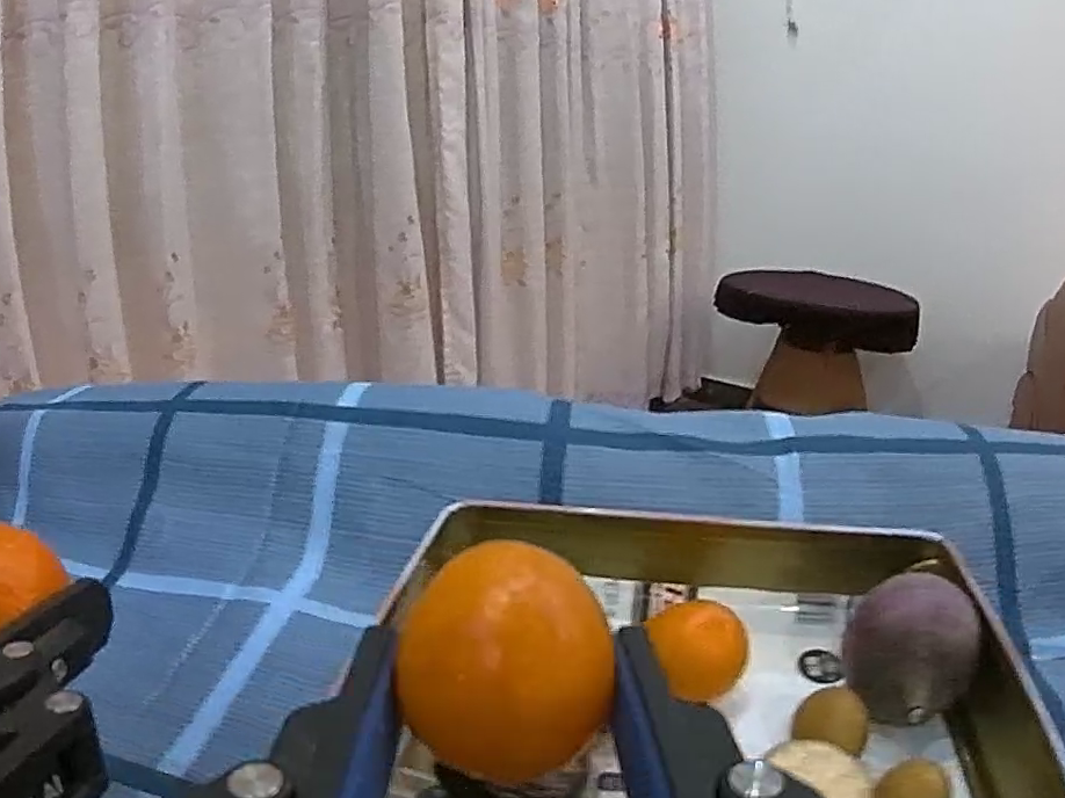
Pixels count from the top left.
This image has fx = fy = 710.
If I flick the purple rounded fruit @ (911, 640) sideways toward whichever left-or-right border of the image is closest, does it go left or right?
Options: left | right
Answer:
right
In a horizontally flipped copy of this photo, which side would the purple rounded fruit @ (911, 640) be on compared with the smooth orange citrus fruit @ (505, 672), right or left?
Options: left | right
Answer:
left
